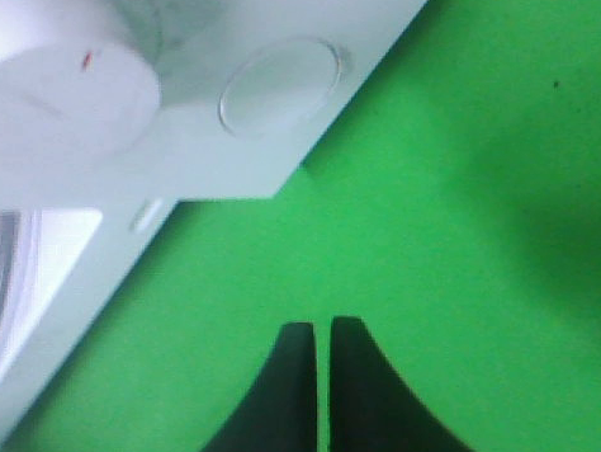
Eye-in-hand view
Of point (x=10, y=325) and point (x=123, y=36), the more remote from the camera is point (x=10, y=325).
Seen from the camera, of point (x=226, y=356) and point (x=117, y=183) the further one is point (x=226, y=356).
The distance between the lens and point (x=310, y=31) is 0.137 meters.
Seen from the camera, point (x=277, y=0) lies at a depth of 0.126 meters.
